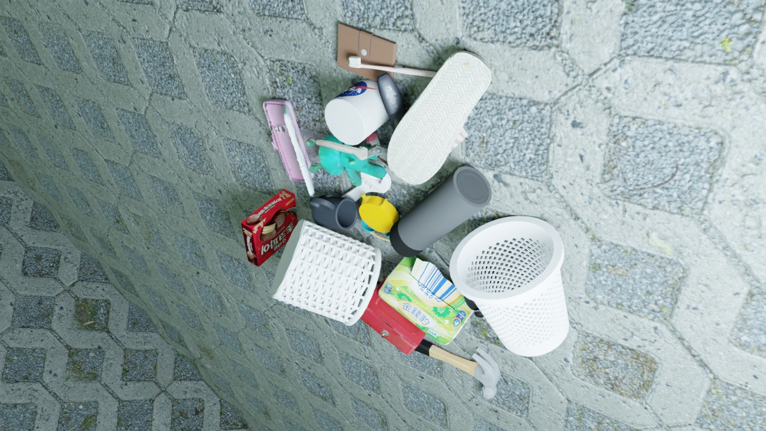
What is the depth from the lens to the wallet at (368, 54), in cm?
98.0
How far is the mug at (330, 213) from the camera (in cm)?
121.2
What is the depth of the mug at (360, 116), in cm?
102.6
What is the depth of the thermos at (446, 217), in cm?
106.0
